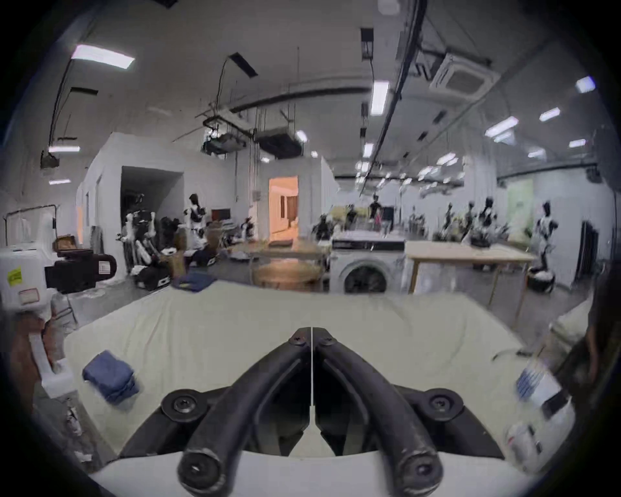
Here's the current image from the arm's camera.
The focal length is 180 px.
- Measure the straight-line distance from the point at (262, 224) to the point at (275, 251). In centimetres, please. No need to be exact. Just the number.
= 538
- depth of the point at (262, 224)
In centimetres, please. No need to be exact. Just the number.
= 665
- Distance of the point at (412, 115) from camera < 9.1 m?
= yes
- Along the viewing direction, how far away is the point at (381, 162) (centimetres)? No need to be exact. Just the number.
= 761
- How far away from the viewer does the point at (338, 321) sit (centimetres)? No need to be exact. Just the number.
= 76
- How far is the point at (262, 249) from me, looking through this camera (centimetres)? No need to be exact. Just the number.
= 163
